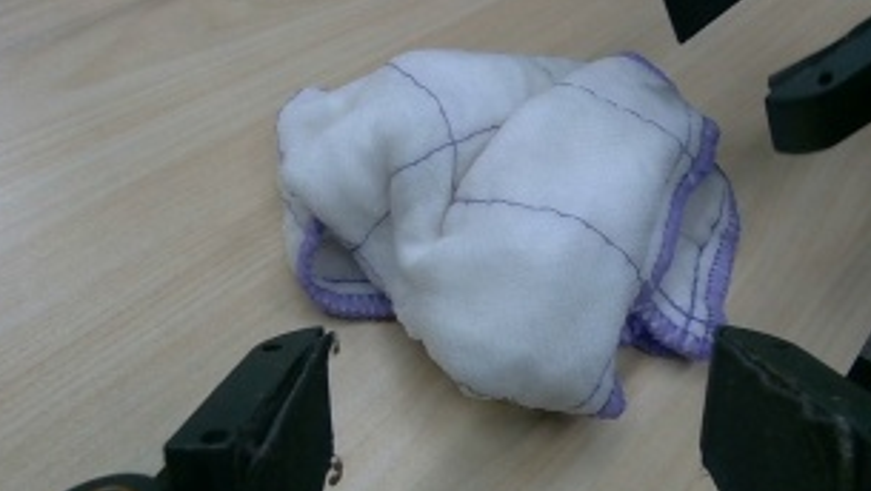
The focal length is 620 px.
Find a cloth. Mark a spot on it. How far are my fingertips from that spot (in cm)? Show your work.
Where the fingertips would meet: pixel (524, 363), depth ~ 11.4 cm
Cloth: pixel (506, 192), depth ~ 14.0 cm
Forward = object depth - fingertip depth = 14.0 - 11.4 = 2.6 cm
Right of the fingertips ~ -0.2 cm
Down from the fingertips ~ -3.7 cm
Straight-line distance = sqrt(forward**2 + right**2 + down**2) = sqrt(2.6**2 + (-0.2)**2 + (-3.7)**2) = 4.5 cm
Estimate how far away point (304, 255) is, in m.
0.159
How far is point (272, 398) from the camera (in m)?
0.078
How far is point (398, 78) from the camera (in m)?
0.156
